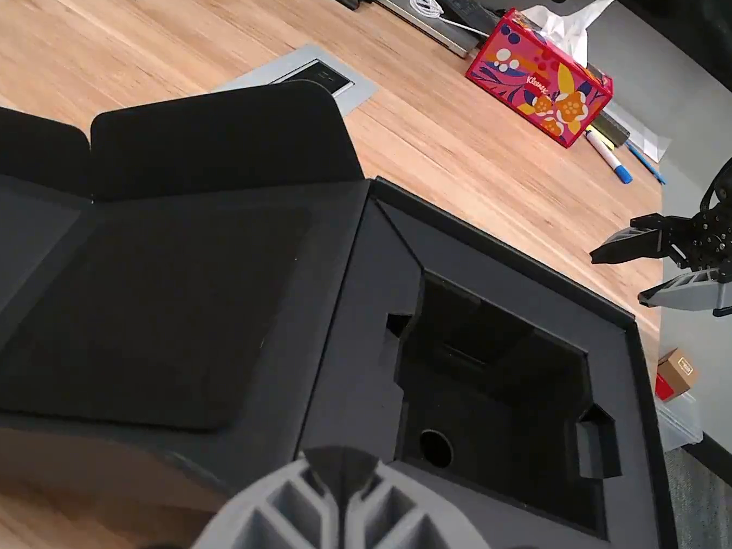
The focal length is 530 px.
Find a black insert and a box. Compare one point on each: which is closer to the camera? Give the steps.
Black insert: pixel (499, 414), depth ≈ 37.1 cm
Box: pixel (518, 67), depth ≈ 85.4 cm
Comparison: 37.1 < 85.4
Closer: black insert
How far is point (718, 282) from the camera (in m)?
0.394
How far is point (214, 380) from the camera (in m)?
0.223
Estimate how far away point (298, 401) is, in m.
0.211
